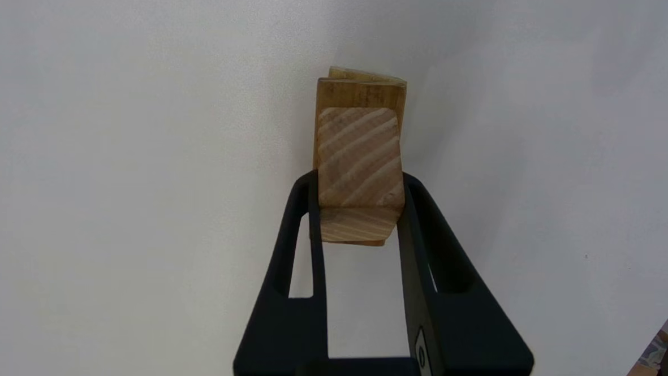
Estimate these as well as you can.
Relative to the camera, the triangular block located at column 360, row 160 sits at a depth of 11.1 centimetres.
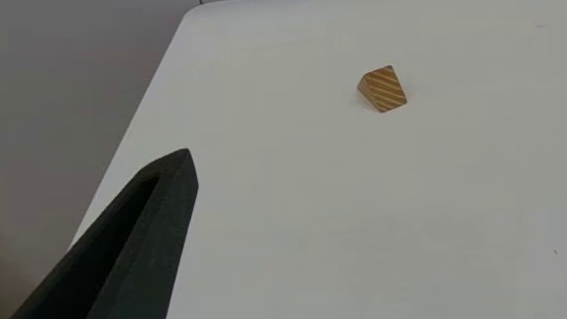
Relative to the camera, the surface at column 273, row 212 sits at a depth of 44.6 centimetres.
